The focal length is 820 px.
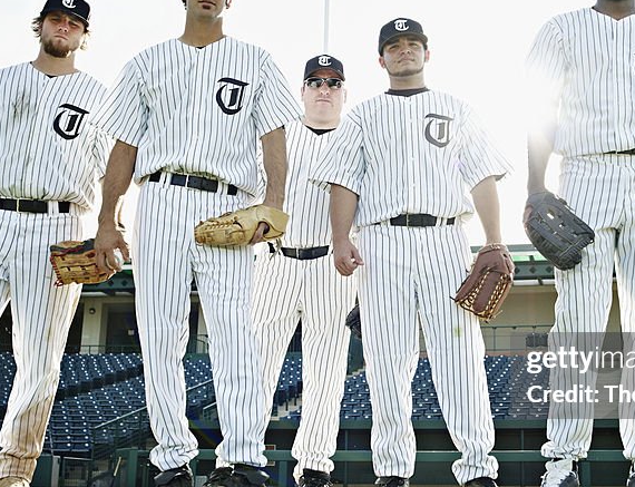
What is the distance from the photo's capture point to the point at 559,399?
366 centimetres

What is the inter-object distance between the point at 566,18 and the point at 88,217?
9.42 feet

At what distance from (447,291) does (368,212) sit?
0.61m

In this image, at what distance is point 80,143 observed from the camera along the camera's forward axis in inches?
184

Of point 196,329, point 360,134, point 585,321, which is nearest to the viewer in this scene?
point 585,321

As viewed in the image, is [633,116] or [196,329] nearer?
[633,116]

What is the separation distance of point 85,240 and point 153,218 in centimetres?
60

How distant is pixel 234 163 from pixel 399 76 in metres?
1.10

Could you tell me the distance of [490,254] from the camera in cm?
401

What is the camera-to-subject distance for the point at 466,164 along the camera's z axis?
4.38 meters

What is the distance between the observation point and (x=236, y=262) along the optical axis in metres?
4.00

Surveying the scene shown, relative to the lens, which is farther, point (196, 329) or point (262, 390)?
point (196, 329)

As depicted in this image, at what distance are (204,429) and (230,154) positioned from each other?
36.2 ft

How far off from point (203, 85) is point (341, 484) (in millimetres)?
9008

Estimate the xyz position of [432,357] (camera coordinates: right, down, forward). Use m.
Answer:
(0.59, 0.58, 4.15)

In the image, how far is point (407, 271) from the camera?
4193 millimetres

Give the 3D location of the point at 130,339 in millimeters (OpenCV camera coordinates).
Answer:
(-6081, 3139, 27857)

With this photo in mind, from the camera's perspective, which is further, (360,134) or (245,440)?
(360,134)

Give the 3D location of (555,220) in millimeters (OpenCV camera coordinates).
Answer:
(1061, -105, 3593)

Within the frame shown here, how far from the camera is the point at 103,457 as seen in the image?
39.3 feet

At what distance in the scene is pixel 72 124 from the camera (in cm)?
467

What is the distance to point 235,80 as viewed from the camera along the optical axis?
4.13 meters

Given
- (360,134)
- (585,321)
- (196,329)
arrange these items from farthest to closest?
(196,329) → (360,134) → (585,321)
